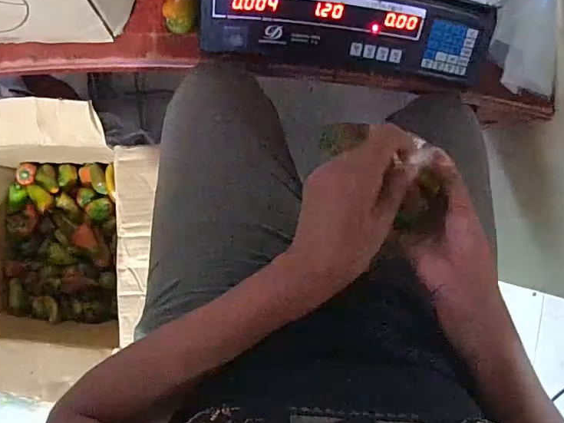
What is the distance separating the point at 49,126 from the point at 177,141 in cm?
23.4

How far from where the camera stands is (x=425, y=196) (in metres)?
0.408

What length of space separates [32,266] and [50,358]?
0.999 feet

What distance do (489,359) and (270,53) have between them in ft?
1.319

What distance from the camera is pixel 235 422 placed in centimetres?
24.0

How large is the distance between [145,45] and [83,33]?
8.0 cm

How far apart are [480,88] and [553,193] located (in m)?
0.176

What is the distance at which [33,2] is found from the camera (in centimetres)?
41.1

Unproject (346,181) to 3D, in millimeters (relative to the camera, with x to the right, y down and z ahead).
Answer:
(47, -22, 340)

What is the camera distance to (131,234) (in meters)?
0.629

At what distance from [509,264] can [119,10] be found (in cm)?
67.2

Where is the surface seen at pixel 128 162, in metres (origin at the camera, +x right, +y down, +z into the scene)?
(-0.211, -0.071, 0.628)

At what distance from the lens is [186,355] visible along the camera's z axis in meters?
0.325

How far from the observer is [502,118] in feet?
2.267

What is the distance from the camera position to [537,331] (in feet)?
3.243

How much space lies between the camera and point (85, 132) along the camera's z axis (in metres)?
0.608

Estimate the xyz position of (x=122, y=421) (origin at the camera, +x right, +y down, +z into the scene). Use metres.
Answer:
(-0.126, 0.161, 0.327)

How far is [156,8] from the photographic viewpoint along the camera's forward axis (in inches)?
21.61
